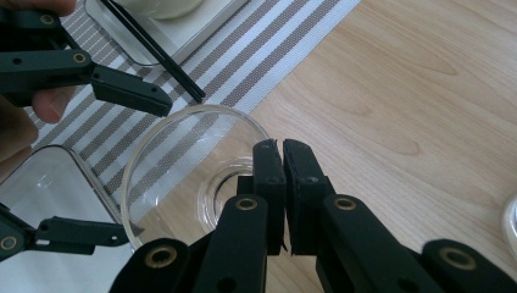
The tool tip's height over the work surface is 0.079 m.
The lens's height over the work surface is 0.187 m.
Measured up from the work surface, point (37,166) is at 0.016 m.
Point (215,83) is 0.000 m above the work surface.
